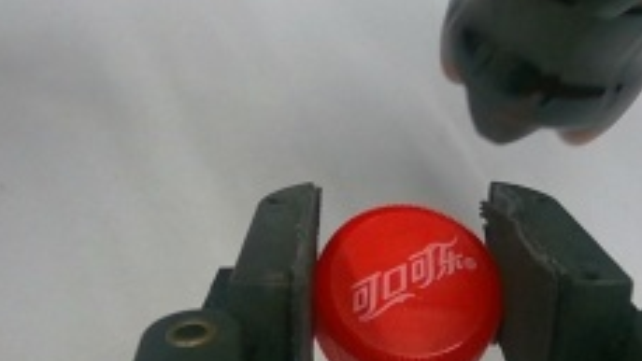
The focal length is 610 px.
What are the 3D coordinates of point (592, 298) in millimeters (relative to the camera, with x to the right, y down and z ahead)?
(34, 15, 74)

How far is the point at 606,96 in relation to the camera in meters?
0.16

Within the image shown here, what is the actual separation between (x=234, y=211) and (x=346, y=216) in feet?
0.15

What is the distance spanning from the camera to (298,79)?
11.28 inches

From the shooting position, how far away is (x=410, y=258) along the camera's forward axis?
0.308ft

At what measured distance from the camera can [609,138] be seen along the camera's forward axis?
0.27m

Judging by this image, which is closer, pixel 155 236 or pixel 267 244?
pixel 267 244

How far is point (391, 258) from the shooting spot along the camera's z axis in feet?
0.31

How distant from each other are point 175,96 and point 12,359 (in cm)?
12.8

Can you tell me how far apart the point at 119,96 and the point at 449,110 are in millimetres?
151

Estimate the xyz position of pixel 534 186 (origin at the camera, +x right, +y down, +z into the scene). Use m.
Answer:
(0.092, 0.002, 0.257)

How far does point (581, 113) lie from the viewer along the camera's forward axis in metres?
0.17

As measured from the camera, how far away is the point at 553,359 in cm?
7.7

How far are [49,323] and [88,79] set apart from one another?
0.376 ft

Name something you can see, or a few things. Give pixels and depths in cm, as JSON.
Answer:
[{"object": "red cap", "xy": [402, 300], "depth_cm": 9.0}]

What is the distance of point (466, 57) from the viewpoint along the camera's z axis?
17.5 cm

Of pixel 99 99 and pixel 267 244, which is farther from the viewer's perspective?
pixel 99 99

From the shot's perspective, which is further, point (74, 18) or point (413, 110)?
point (74, 18)
